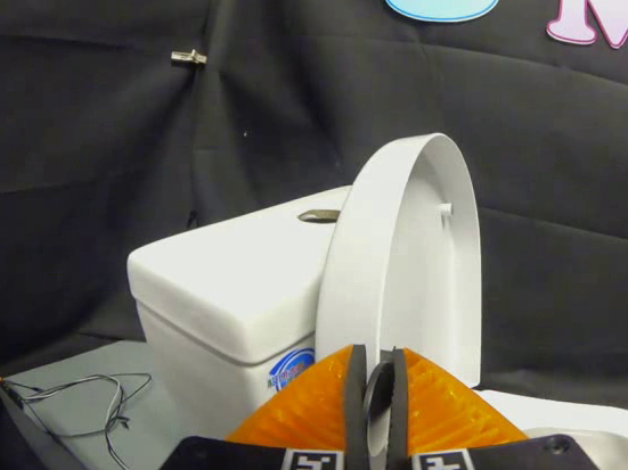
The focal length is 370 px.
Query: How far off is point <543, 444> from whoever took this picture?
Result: approximately 6.4 centimeters
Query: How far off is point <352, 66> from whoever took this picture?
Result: approximately 71.7 centimeters
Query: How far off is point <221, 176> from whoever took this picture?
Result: approximately 94.0 centimeters
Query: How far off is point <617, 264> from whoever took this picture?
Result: approximately 58.3 centimeters
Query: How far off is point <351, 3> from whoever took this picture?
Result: approximately 69.0 centimeters
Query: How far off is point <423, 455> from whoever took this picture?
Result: approximately 7.1 centimeters
